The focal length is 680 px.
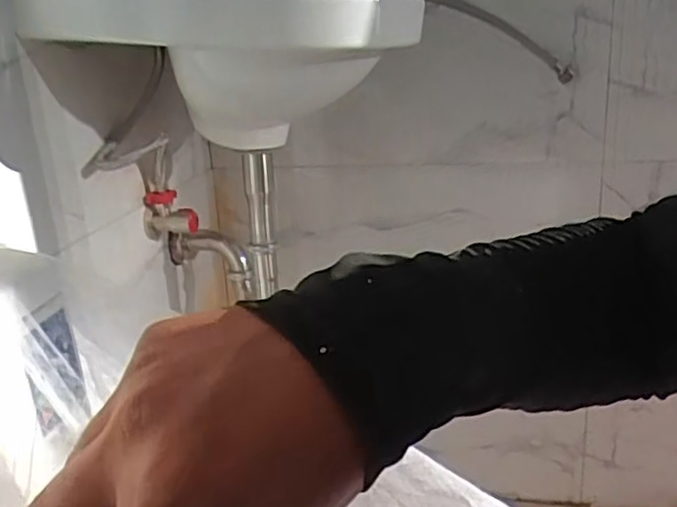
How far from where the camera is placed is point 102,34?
2.167 ft

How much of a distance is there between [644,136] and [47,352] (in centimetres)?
79.6

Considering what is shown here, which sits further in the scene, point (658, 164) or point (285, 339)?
point (658, 164)

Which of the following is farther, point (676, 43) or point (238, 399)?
point (676, 43)

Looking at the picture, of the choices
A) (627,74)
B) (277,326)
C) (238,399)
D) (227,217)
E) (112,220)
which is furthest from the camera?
(227,217)

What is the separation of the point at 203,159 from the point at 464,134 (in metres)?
0.396

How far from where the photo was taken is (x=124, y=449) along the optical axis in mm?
198

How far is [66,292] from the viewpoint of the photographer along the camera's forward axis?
53.4cm

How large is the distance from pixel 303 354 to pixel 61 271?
1.228 feet

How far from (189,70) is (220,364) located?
1.740ft

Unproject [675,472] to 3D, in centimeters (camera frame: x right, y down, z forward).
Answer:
(55.4, 36.1, 110.2)

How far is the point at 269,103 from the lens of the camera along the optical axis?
73.5 cm

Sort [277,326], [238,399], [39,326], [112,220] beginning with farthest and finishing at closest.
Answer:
1. [112,220]
2. [39,326]
3. [277,326]
4. [238,399]

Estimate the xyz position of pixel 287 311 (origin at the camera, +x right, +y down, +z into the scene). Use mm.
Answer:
(-18, 20, 232)

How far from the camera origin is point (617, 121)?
91.8 cm

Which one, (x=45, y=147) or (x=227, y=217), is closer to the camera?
(x=45, y=147)

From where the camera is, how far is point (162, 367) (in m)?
0.215

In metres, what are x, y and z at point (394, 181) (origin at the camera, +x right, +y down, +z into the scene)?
(0.082, -0.106, 0.996)

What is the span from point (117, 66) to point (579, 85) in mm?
577

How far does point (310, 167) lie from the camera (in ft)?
3.458

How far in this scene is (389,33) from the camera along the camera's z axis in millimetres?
683

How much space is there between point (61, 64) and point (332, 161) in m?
0.454

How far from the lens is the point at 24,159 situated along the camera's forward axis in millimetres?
669
